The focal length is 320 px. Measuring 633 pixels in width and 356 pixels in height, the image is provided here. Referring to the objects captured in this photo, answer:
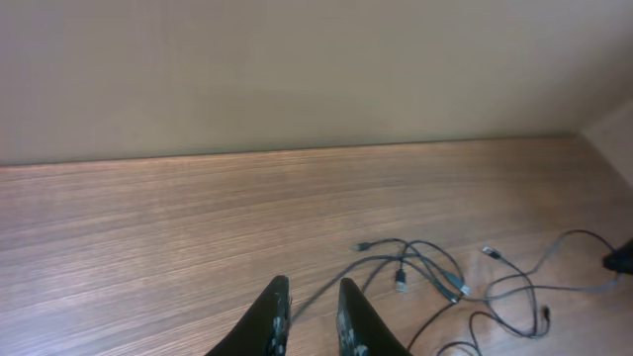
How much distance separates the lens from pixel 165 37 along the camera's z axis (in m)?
0.35

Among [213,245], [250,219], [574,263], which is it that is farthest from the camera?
[574,263]

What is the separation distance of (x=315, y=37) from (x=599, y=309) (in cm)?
69.3

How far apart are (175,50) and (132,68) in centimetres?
5.4

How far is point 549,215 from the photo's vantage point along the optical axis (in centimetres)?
69.1

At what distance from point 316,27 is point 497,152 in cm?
57.9

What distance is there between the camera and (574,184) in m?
0.79

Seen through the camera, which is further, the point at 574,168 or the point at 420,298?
the point at 574,168

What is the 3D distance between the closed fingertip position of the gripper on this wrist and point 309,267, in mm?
380

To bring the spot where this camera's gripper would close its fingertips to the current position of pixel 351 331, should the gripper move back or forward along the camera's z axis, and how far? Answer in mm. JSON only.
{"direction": "back", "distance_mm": 31}

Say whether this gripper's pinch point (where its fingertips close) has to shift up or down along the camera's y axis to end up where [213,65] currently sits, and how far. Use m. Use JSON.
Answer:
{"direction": "up", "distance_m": 0.174}

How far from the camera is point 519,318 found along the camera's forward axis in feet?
1.71

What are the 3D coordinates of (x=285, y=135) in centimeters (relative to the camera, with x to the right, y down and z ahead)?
(-5.4, -7.4, 55.3)

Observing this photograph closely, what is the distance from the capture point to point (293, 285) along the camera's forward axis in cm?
44.2

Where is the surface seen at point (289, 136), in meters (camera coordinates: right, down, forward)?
(-0.048, -0.073, 0.558)

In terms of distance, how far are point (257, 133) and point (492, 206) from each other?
0.49 m

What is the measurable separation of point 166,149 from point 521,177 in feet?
2.45

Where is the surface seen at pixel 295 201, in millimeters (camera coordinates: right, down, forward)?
(-35, 36, 519)

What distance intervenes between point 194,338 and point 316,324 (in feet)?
0.49

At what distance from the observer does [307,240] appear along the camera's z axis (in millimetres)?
486

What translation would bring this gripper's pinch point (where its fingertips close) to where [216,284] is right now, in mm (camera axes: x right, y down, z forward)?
(-129, 102, 318)

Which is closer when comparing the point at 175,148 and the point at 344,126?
the point at 175,148

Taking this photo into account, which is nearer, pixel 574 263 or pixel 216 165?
pixel 216 165

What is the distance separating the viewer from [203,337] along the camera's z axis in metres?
0.38

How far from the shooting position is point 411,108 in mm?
595

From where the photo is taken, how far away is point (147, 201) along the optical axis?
0.45 metres

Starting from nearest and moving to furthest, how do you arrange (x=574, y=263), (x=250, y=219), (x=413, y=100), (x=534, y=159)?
(x=250, y=219) → (x=413, y=100) → (x=574, y=263) → (x=534, y=159)
